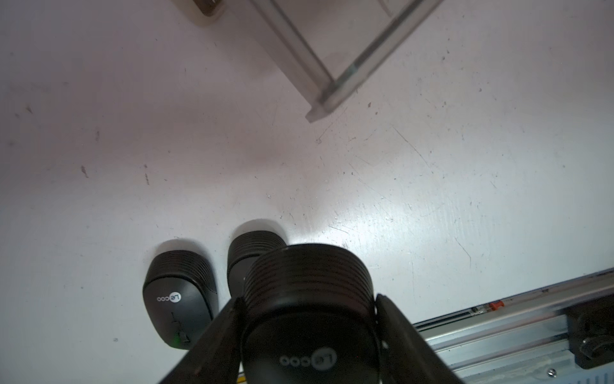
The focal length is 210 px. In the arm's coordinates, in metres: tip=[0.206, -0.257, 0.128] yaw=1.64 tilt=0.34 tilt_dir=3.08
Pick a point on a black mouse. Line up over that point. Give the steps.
Black mouse: pixel (309, 332)
Going straight down, the gripper lands at: (307, 310)
Error right in the picture: about -0.001 m
Error up in the picture: about 0.004 m
Picture right, in the arm's axes = (cos(yaw), sin(yaw)) = (cos(1.64), sin(1.64)) = (-0.069, 0.998)
Picture up, in the arm's axes = (-sin(yaw), cos(yaw)) = (-0.998, -0.069)
Move = error right * picture right + error up * picture up = -0.001 * (-0.069, 0.998) + 0.004 * (-0.998, -0.069) = (-0.004, -0.001) m
New position = tip + move = (0.206, -0.257) + (-0.004, -0.001) = (0.202, -0.258) m
Length of the move = sqrt((-0.004)^2 + (-0.001)^2) = 0.004 m
Already lined up (within 0.02 m)? 0.004 < 0.02, so yes
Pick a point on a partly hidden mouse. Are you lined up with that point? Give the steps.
Partly hidden mouse: pixel (253, 249)
Going straight down, the gripper lands at: (307, 310)
Error right in the picture: about -0.044 m
Error up in the picture: about -0.011 m (measured in the arm's xy plane; from this camera angle, the point appears above the landing spot)
Picture right, in the arm's axes = (cos(yaw), sin(yaw)) = (cos(1.64), sin(1.64)) = (-0.069, 0.998)
Picture up, in the arm's axes = (-sin(yaw), cos(yaw)) = (-0.998, -0.069)
Move = error right * picture right + error up * picture up = -0.044 * (-0.069, 0.998) + (-0.011) * (-0.998, -0.069) = (0.014, -0.043) m
New position = tip + move = (0.206, -0.257) + (0.014, -0.043) = (0.220, -0.300) m
Length of the move = sqrt(0.014^2 + (-0.043)^2) = 0.045 m
Lined up (within 0.02 m)? 0.045 >= 0.02, so no
